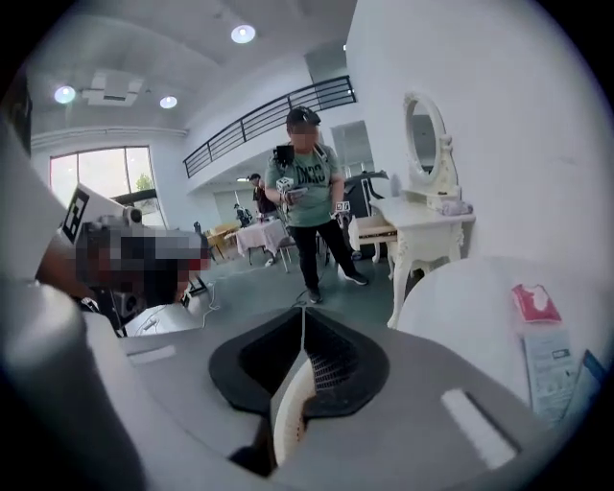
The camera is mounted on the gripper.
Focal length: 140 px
(1) Which has the lower depth value, pixel column 361, row 269 or pixel column 411, row 299? Reply in plain English.
Solution: I'd say pixel column 411, row 299.
(2) the depth at pixel column 390, row 221? [m] Reply in plain English.
Solution: Roughly 0.72 meters.
(3) Tell me the distance from the camera to pixel column 329, row 127. [m] Reply in plain English.
Solution: It's roughly 2.69 meters from the lens.
(4) Is it pixel column 395, row 244 or pixel column 389, row 275 that's closer to the camera? Reply in plain English.
Solution: Pixel column 395, row 244, it seems.
